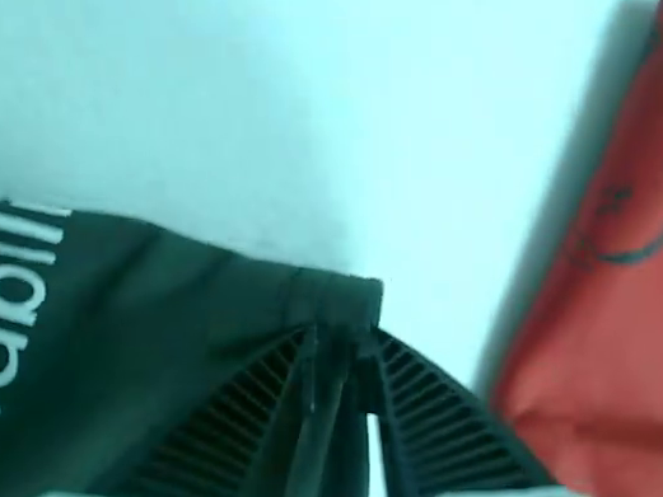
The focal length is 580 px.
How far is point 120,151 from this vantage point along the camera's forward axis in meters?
0.140

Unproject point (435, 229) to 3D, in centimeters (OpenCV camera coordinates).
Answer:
(2.6, -0.5, 14.4)

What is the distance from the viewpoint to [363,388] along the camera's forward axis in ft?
0.382

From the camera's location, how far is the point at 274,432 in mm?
99

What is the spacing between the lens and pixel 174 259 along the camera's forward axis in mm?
130

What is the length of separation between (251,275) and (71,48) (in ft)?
0.215

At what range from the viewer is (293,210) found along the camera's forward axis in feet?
0.469

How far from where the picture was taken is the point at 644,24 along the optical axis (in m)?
0.130

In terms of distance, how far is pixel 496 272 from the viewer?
0.147 metres

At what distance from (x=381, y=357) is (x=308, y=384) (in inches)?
0.66

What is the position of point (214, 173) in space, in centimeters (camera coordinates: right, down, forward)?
(-2.8, -1.8, 14.1)

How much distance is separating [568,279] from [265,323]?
0.074 meters

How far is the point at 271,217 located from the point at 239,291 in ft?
0.077

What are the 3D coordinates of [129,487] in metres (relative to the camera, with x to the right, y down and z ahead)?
(-0.029, 0.034, 0.083)

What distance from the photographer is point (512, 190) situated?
14.1 centimetres

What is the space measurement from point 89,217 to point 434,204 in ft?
0.260

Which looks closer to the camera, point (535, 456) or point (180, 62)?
point (535, 456)

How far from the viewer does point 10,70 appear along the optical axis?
0.134m

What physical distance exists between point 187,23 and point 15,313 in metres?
0.074

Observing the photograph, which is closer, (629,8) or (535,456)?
(535,456)
